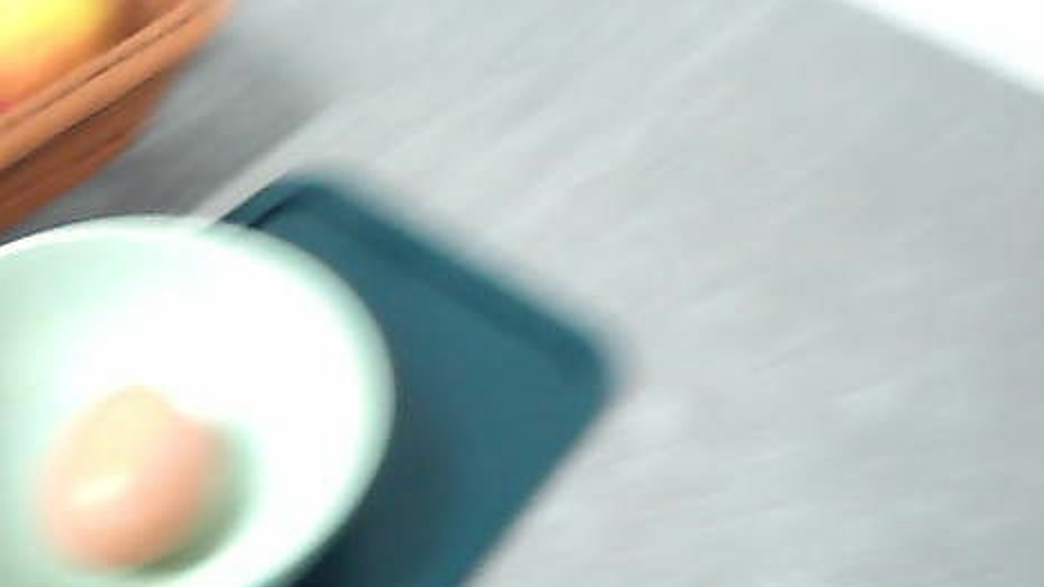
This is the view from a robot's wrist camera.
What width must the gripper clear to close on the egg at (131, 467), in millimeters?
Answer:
Roughly 46 mm
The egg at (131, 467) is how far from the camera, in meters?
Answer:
Roughly 0.28 m
